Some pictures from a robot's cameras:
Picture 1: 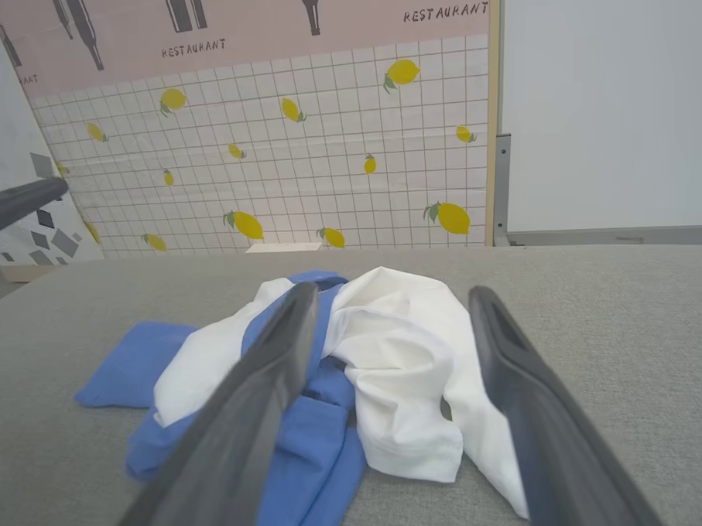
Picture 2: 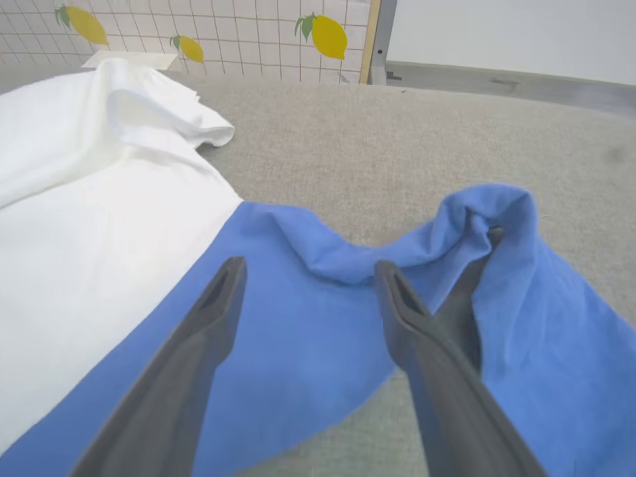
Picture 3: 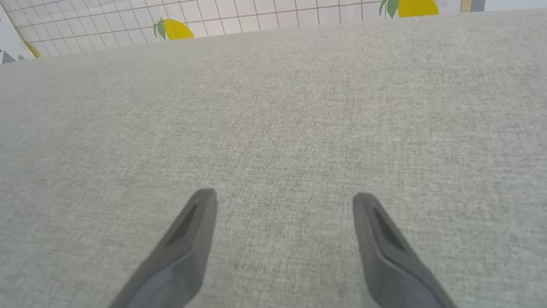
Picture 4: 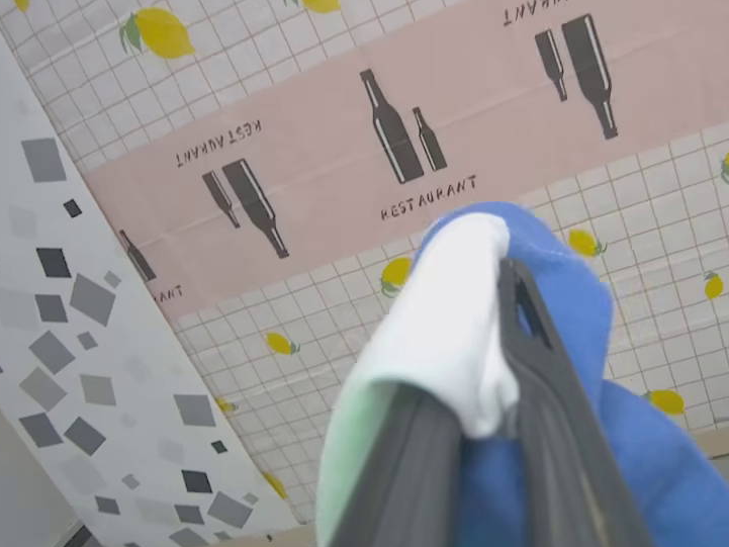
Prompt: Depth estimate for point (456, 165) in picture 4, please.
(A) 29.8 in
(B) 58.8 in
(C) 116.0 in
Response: (A) 29.8 in

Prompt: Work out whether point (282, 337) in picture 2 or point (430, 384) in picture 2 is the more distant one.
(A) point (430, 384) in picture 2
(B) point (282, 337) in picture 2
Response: (B) point (282, 337) in picture 2

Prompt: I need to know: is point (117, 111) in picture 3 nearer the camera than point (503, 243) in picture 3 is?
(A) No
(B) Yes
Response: (A) No

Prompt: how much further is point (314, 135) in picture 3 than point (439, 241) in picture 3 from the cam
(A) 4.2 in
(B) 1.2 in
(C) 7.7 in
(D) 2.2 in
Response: (D) 2.2 in

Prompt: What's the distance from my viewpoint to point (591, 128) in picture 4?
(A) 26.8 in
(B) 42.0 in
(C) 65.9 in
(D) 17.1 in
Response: (A) 26.8 in

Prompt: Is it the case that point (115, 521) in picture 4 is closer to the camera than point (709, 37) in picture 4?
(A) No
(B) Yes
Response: (A) No

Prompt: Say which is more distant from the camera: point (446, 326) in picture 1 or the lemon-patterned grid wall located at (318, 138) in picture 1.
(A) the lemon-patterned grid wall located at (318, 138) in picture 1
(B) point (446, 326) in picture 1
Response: (A) the lemon-patterned grid wall located at (318, 138) in picture 1

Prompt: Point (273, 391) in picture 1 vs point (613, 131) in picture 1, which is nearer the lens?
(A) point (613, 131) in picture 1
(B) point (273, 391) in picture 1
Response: (B) point (273, 391) in picture 1

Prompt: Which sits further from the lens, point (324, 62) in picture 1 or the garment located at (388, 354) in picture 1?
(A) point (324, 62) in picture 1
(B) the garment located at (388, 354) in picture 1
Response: (A) point (324, 62) in picture 1

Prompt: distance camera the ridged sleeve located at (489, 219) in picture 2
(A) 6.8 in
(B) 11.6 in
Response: (A) 6.8 in

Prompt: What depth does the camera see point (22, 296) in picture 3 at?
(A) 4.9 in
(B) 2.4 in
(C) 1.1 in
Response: (A) 4.9 in

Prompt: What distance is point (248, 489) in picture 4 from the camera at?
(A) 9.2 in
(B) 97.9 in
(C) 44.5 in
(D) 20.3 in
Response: (C) 44.5 in

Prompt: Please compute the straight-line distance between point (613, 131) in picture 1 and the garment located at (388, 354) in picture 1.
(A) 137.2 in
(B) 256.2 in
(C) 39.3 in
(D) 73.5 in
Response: (C) 39.3 in

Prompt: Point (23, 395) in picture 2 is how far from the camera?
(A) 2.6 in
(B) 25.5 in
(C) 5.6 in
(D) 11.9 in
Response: (C) 5.6 in

